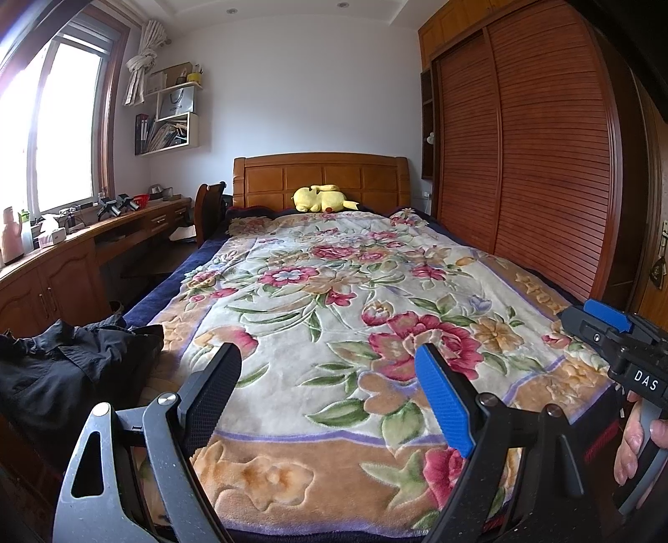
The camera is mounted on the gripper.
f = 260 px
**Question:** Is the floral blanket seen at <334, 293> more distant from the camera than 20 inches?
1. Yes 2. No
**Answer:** 1.

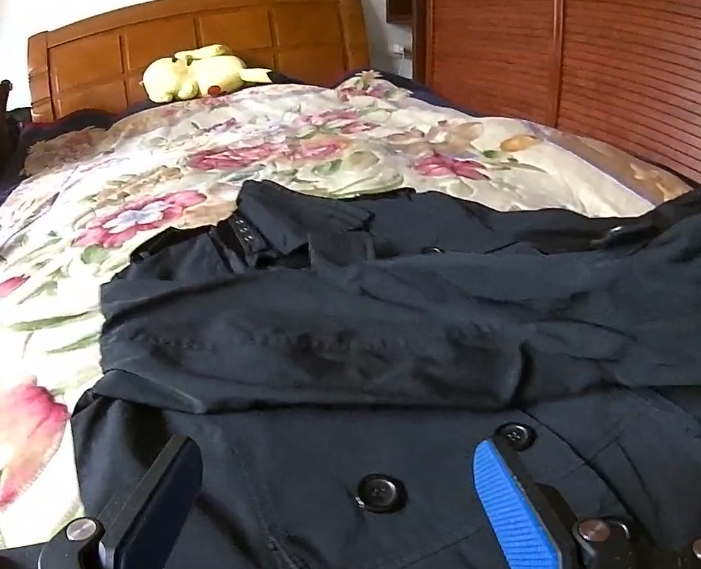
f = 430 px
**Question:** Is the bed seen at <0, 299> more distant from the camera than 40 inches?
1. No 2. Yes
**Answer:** 1.

